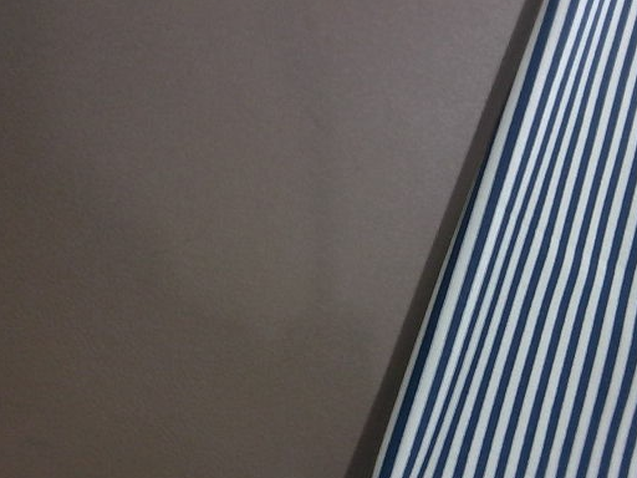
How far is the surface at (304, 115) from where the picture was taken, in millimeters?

roughly 166 millimeters

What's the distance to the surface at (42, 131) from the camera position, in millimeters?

roughly 149 millimeters

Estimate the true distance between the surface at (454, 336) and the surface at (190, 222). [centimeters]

roughly 8.3 centimeters

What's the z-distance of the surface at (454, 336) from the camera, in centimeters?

roughly 17.0 centimeters

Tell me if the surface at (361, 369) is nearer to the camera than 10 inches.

yep

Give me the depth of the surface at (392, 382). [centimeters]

roughly 16.6 centimeters

